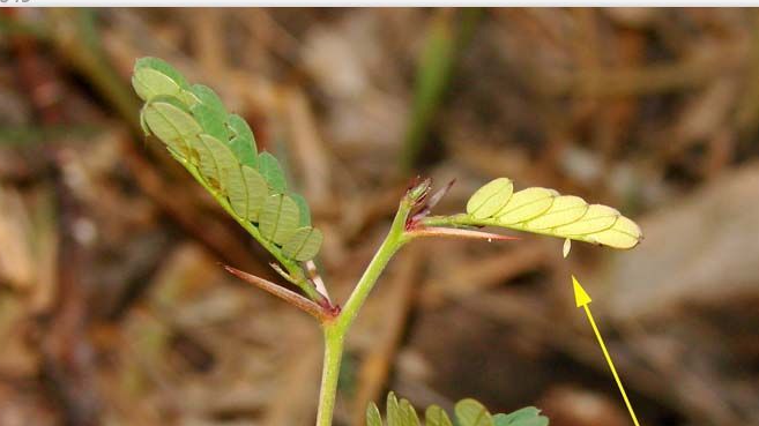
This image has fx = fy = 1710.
- Depth of the main stem @ (327,406) from the viewer? In cm, please.
- 11.6 cm.
